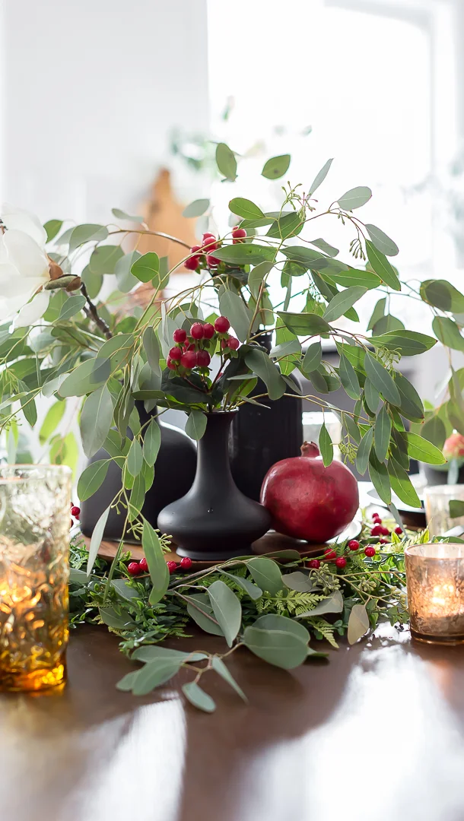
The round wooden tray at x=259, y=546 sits 1.0 metres from the camera.
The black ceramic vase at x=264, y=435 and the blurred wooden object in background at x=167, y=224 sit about 2.2 metres from each other.
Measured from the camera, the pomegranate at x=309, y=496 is 1.0 metres away.
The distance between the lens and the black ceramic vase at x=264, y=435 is 1.1 metres.
